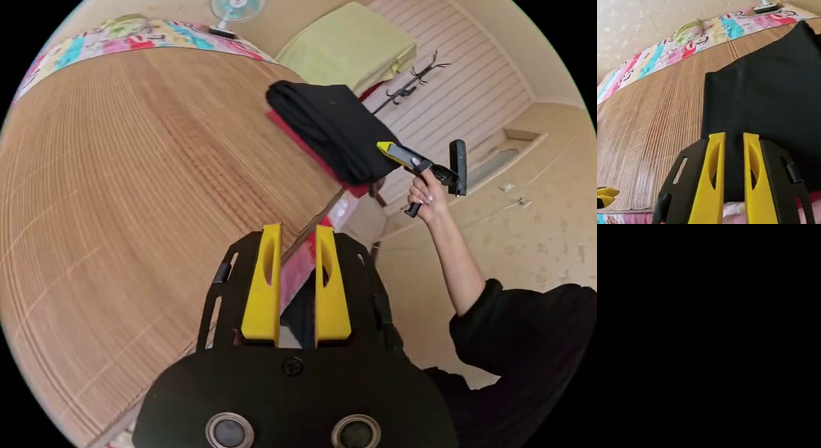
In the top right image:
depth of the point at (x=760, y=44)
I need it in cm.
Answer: 63.7 centimeters.
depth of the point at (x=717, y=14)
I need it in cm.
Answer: 131.8 centimeters.
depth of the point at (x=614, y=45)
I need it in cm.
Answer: 153.4 centimeters.
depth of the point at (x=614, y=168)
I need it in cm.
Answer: 45.9 centimeters.
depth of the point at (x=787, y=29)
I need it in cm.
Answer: 67.5 centimeters.
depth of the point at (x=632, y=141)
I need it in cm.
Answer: 50.5 centimeters.
